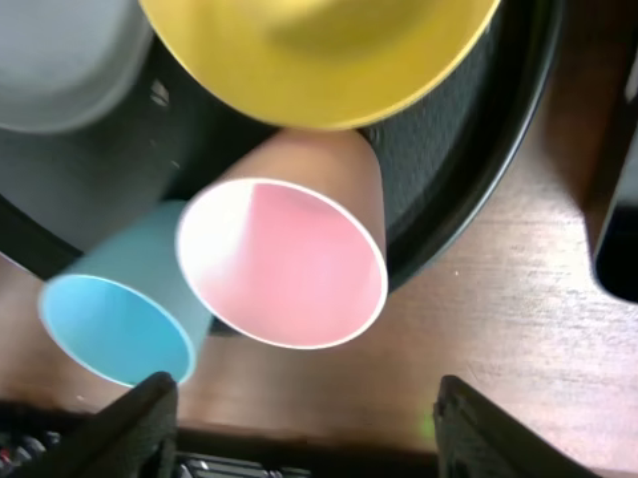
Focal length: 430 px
How far back from the lens is point column 578, row 57 (mm)? That's 174 mm.
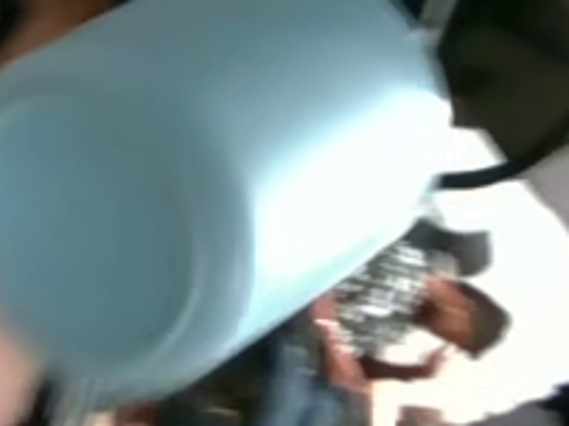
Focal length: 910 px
How far back from the lens is point column 550, row 424 (mm)? That's 515 mm.
